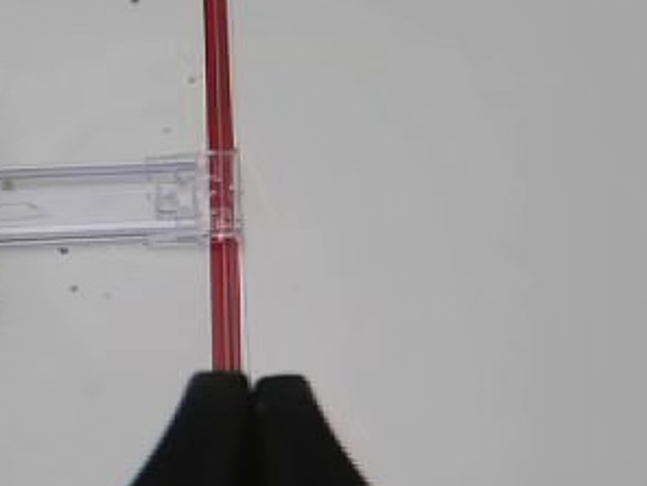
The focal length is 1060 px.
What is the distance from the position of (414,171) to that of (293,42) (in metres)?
0.080

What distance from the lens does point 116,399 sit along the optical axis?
348 millimetres

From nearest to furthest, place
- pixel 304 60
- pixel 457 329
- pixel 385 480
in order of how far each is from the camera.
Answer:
pixel 385 480
pixel 457 329
pixel 304 60

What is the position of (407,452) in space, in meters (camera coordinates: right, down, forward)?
(0.026, 0.065, 0.343)

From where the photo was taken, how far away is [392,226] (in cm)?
38.9

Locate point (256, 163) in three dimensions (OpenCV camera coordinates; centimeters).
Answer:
(-2.5, -3.0, 40.2)

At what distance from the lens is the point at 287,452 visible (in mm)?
97

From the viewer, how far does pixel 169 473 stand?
0.093 m

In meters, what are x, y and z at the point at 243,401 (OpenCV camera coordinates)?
(-0.008, 0.016, 0.107)

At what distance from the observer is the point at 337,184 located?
1.302ft

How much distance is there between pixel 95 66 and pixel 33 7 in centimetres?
4.5

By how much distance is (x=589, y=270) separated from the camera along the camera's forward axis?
15.11 inches

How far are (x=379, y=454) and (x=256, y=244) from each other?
0.087 m

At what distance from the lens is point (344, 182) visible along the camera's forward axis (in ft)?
1.305

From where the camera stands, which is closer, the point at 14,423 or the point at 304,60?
the point at 14,423

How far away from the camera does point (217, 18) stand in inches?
17.44

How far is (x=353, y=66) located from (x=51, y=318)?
15.9 cm

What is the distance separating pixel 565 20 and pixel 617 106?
0.158 ft

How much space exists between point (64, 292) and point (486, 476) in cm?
15.2

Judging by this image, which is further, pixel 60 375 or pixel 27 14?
pixel 27 14

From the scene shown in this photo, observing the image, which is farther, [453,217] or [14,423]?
[453,217]

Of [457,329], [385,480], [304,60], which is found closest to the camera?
[385,480]

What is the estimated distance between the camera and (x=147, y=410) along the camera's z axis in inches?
13.66
